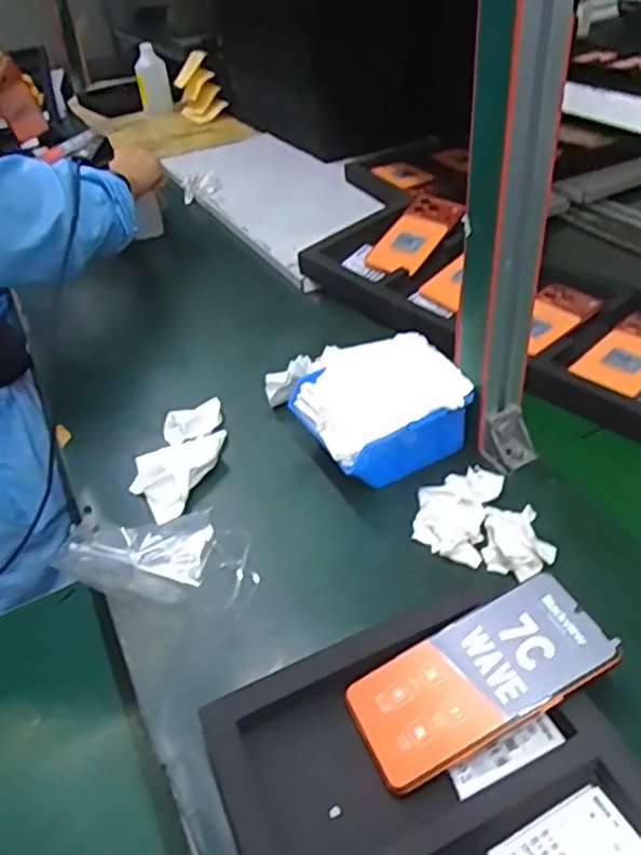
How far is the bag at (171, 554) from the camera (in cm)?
56.5
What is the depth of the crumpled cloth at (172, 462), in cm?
65.9
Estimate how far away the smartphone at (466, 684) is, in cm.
42.1
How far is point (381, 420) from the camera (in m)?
0.598
